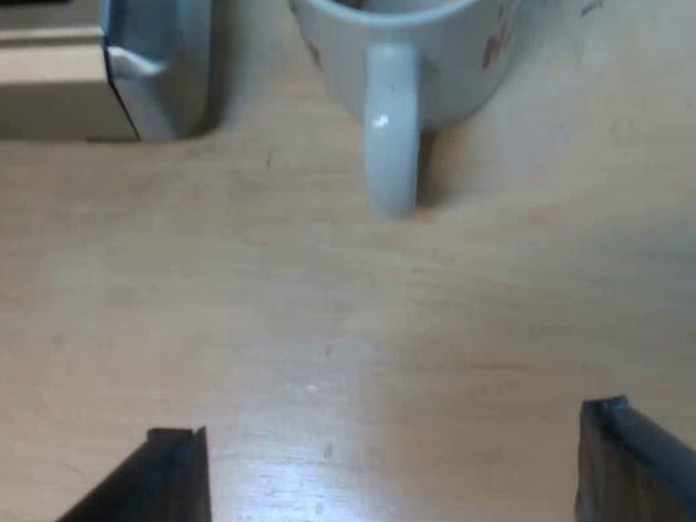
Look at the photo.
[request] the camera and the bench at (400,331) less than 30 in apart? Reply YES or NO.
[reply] YES
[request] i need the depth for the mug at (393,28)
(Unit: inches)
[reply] 9.2
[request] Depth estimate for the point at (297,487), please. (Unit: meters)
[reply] 0.301
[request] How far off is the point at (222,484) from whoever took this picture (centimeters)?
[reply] 30.4
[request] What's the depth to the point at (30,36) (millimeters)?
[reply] 284
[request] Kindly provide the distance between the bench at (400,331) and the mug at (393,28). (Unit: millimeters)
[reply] 120
